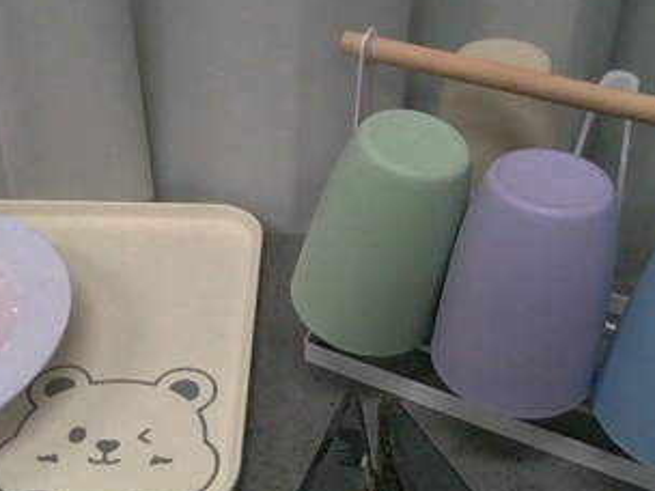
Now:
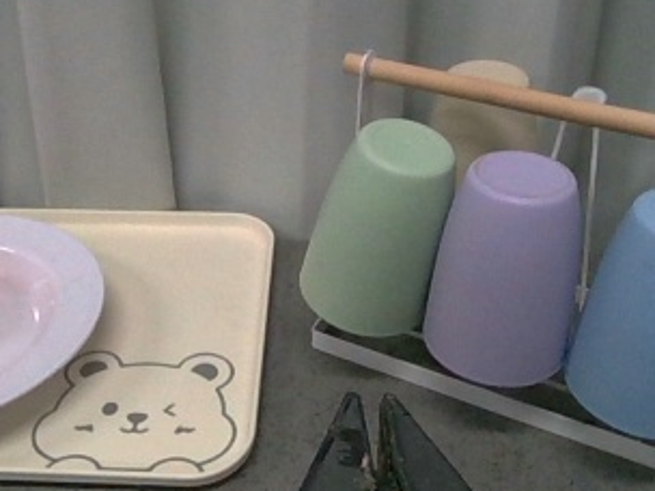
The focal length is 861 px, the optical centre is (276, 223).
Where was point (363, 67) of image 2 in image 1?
[363, 48]
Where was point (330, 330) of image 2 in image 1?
[324, 345]
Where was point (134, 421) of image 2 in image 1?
[104, 449]
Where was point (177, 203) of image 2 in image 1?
[155, 193]
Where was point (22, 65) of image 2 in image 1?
out of view
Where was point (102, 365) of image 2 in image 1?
[69, 382]
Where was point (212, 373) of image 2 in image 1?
[192, 392]
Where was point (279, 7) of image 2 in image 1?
out of view
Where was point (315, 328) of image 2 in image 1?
[308, 339]
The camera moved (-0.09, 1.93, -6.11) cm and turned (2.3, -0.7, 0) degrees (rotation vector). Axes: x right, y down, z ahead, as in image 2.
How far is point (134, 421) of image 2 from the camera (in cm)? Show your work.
In image 1: (104, 449)
Lens distortion: small
With the camera's turn undone = (104, 449) rotated by (-2.3, 0.7, 0) degrees = (113, 486)
Parallax in y = 486 - 421 = 65 px
Pixels from centre = 486 - 223 = 263 px
Depth = (focal length · move down - pixels from centre · move ahead) / parallax = (861 · 1.93 - 263 · (-6.11)) / 65 = (1661.73 - (-1606.93)) / 65 = 3268.66 / 65 = 50.3 cm
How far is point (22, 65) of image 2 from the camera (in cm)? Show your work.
In image 1: out of view, so can't triangulate
Estimated depth ≈ 63.7 cm
